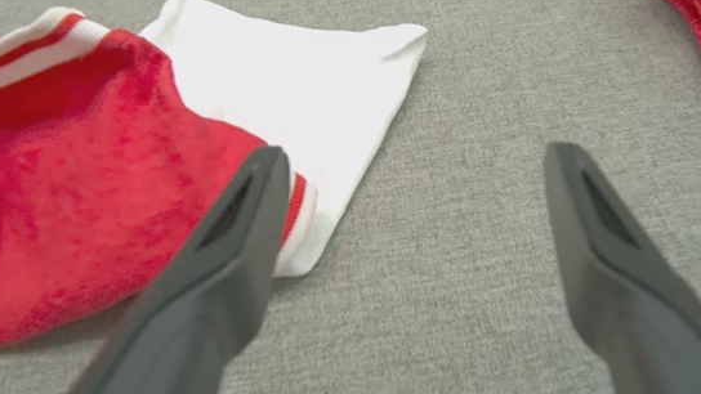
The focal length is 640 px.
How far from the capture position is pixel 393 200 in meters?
0.204

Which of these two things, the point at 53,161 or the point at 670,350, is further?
the point at 53,161

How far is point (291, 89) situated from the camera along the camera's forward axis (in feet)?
0.754

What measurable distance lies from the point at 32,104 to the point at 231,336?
0.479 ft

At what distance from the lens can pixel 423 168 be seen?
211 millimetres

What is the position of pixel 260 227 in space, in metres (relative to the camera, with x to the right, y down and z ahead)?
(-0.013, 0.004, 0.093)

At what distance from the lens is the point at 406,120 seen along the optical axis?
227 millimetres

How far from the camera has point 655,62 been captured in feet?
0.746

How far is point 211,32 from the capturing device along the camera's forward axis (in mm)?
253

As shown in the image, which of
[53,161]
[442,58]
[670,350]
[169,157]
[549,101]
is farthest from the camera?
[442,58]

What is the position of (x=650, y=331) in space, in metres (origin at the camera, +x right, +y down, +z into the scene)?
(0.034, 0.015, 0.073)

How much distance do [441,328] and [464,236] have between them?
0.030m

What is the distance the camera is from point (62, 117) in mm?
198

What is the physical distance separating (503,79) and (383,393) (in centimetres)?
12.5

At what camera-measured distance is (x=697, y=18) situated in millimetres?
225

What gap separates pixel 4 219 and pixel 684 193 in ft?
0.672

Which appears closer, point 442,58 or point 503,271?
point 503,271

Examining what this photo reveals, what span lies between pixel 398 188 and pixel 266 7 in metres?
0.136

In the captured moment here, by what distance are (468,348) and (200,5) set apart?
0.584 ft

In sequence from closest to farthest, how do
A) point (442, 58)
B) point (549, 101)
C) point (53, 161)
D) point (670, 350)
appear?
point (670, 350) → point (53, 161) → point (549, 101) → point (442, 58)

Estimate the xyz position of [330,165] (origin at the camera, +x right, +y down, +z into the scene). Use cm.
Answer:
(-0.6, -1.0, 20.9)

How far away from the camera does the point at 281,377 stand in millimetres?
173

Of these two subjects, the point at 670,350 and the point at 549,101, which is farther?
the point at 549,101
